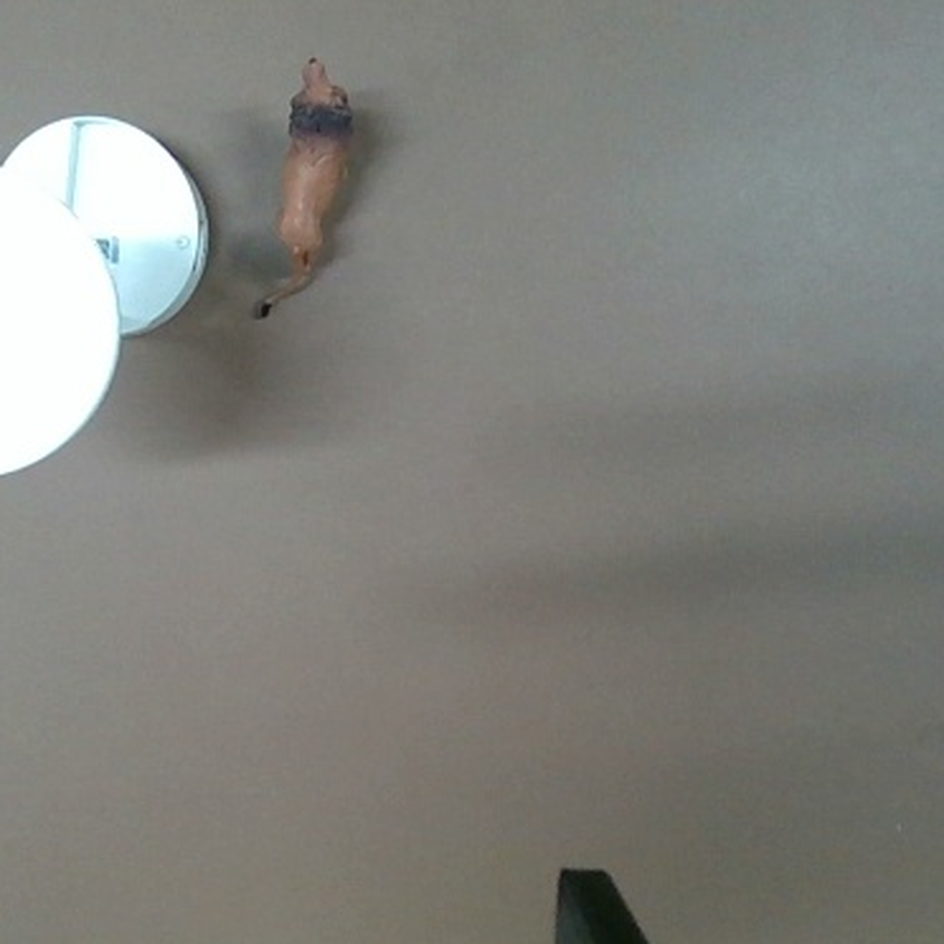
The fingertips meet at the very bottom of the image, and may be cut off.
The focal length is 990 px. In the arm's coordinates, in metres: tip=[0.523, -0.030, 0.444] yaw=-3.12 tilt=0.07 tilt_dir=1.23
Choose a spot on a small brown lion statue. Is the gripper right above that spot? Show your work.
Small brown lion statue: pixel (315, 176)
Where the gripper would land: (331, 544)
Error right in the image: about -0.003 m
Error up in the image: about 0.203 m
Image right, in the arm's axes = (cos(yaw), sin(yaw)) = (cos(-3.12), sin(-3.12)) = (-1.000, -0.022)
Image up, in the arm's axes = (-sin(yaw), cos(yaw)) = (0.022, -1.000)
Move = error right * image right + error up * image up = -0.003 * (-1.000, -0.022) + 0.203 * (0.022, -1.000) = (0.007, -0.203) m
Target = tip + move = (0.523, -0.030) + (0.007, -0.203) = (0.530, -0.233) m
Distance to move = sqrt(0.007^2 + (-0.203)^2) = 0.203 m
Lined up (within 0.02 m)? 0.203 >= 0.02, so no
